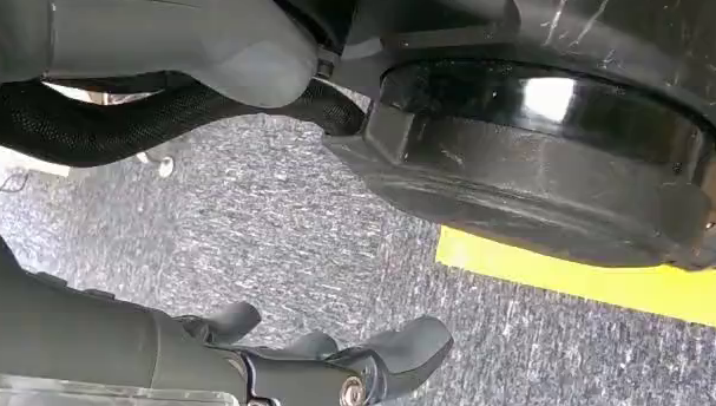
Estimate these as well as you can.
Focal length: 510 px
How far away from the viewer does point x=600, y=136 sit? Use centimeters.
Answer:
About 14.4 cm
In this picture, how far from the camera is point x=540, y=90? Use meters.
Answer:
About 0.145 m
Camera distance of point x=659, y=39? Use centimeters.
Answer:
About 13.5 cm
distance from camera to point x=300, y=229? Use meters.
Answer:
About 0.903 m
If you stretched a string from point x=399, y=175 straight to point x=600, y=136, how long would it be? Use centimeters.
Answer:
About 5.7 cm
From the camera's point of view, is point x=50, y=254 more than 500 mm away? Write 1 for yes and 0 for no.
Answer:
1
